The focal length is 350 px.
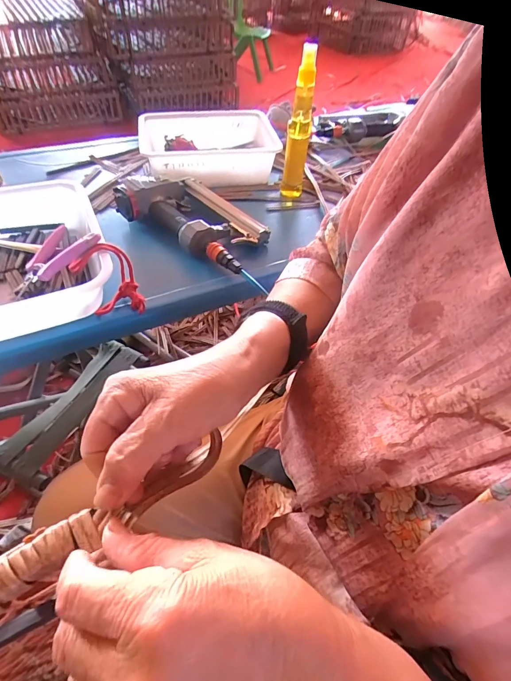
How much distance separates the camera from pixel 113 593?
146 mm

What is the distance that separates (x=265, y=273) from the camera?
565 mm

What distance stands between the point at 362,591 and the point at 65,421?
51.3 centimetres

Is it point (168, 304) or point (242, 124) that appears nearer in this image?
point (168, 304)

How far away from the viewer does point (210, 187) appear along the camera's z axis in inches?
28.07

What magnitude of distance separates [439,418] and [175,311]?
401 millimetres

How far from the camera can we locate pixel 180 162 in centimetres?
67.6

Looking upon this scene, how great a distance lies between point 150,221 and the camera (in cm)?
60.6

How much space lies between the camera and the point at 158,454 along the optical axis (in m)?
0.205

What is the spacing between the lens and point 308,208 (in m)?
0.715

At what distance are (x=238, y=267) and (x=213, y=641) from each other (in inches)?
17.49

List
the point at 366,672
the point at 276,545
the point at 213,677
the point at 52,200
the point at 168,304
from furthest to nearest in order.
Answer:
the point at 52,200, the point at 168,304, the point at 276,545, the point at 366,672, the point at 213,677

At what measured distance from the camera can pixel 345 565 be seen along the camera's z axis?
0.882 ft

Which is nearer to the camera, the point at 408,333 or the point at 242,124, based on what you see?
the point at 408,333

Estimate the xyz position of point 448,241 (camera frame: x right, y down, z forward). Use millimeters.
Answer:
(100, -51, 183)

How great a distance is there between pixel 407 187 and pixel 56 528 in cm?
28.6

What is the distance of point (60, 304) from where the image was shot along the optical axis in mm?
422

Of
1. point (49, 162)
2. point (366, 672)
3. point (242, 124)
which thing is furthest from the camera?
point (242, 124)

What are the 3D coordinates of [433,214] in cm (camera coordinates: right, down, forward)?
(9.5, -6.7, 18.8)

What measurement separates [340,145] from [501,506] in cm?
97.6

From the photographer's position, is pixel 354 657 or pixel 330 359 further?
pixel 330 359

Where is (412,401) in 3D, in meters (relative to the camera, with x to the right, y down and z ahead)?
(0.089, 0.034, 0.200)

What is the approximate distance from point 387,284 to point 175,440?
0.511ft
